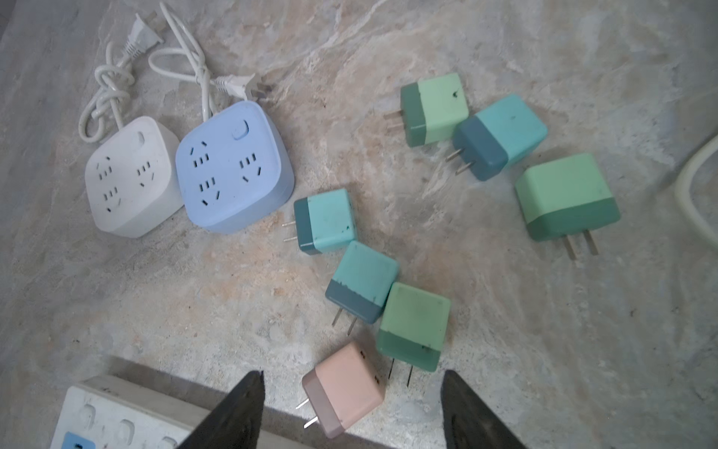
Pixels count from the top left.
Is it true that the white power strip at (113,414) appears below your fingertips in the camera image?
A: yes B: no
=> A
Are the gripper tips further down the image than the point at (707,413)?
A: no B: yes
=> A
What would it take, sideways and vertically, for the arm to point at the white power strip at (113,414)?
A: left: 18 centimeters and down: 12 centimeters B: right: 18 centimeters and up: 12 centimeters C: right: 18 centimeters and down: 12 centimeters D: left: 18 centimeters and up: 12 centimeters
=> A
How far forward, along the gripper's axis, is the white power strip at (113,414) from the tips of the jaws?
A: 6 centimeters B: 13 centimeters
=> A
